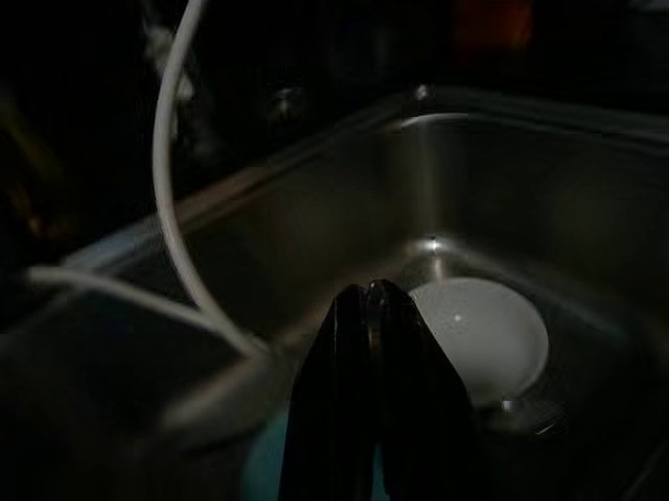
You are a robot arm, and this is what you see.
Q1. For this image, determine the depth of the white dish at <491, 335>. [mm]
A1. Around 420 millimetres.

Q2. For this image, determine the depth of the point at <618, 153>. [mm]
A2. Around 357 millimetres.

Q3. For this image, determine the depth of the point at <572, 141>. [mm]
A3. Around 384 millimetres.

Q4. For this image, determine the depth of the teal bowl at <268, 459>. [mm]
A4. Around 365 millimetres.

Q5. For this image, determine the depth of the point at <418, 251>. [mm]
A5. Around 546 millimetres.

Q6. For this image, determine the depth of the point at <163, 142>. [mm]
A6. Around 277 millimetres.

Q7. How far does the camera sit from the point at <442, 116>, in mm?
A7. Around 472 millimetres.

Q8. Quick one: depth of the point at <528, 374>, in mm?
A8. Around 393 millimetres.

